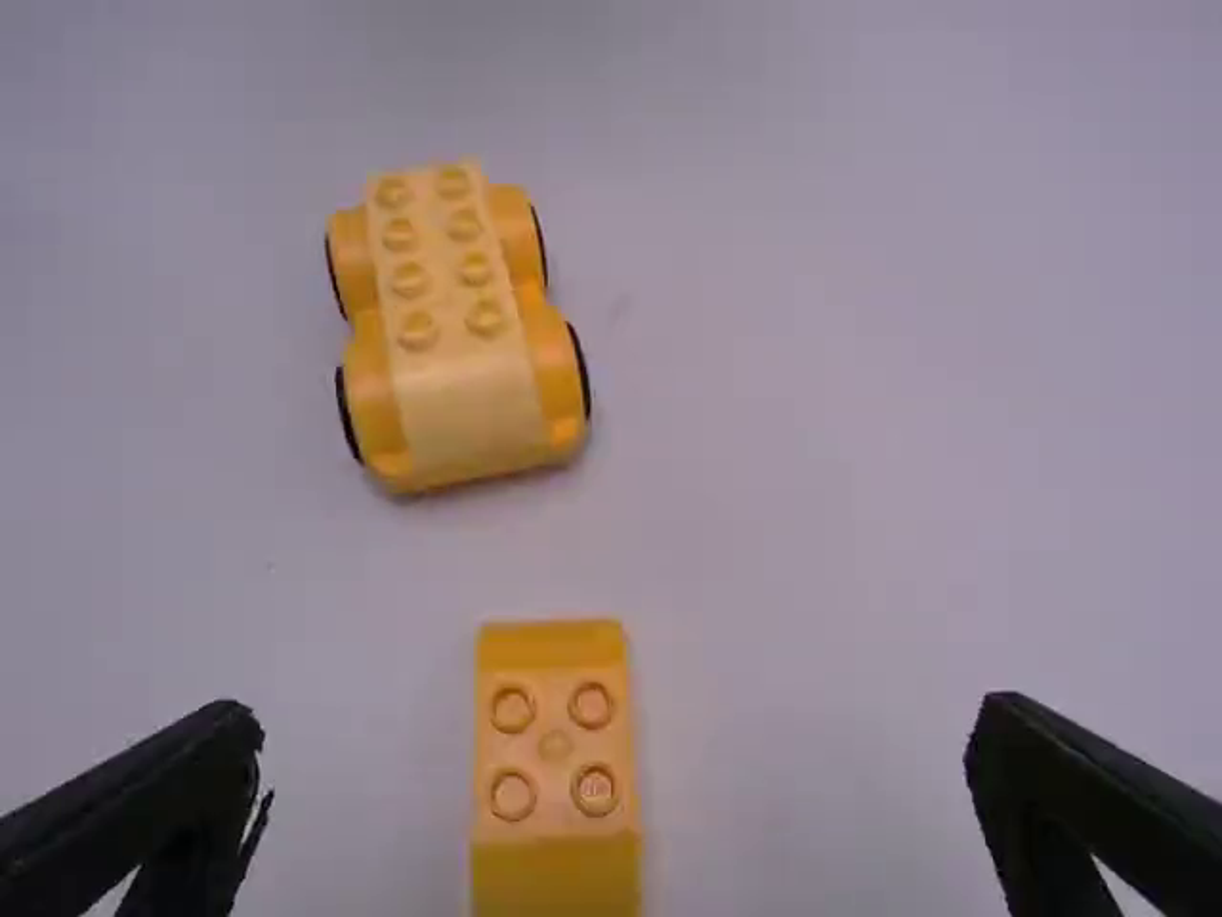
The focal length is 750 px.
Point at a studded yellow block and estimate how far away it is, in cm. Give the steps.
Position in the image: (558, 810)
Endpoints: (474, 768), (632, 768)
Size in pixels = 632 - 474 = 158 px
Real size: about 3.0 cm
Depth = focal length * real size / size in pixels = 750 * 3.0 / 158 = 14.2 cm
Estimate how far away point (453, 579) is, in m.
0.185
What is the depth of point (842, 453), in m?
0.208
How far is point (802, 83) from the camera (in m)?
0.292
